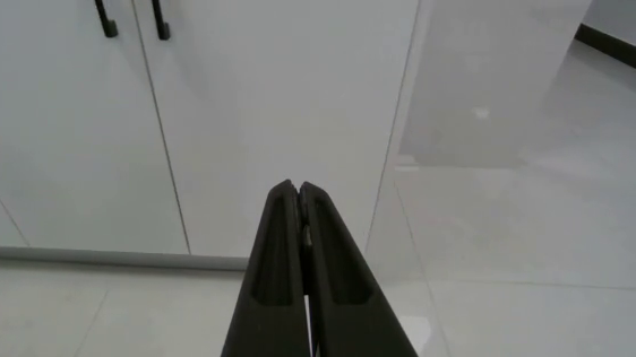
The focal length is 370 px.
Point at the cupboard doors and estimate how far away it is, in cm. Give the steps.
Position in the image: (251, 114)
Opposite edges: (163, 128), (389, 128)
Span in the image = 389 - 163 = 226 px
Real span ≈ 38.2 cm
Distance from the camera = focal length · real span / span in the image = 370 · 38.2 / 226 = 62.5 cm
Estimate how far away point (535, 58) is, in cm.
107.6
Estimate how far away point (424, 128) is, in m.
1.233
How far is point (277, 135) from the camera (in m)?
0.634
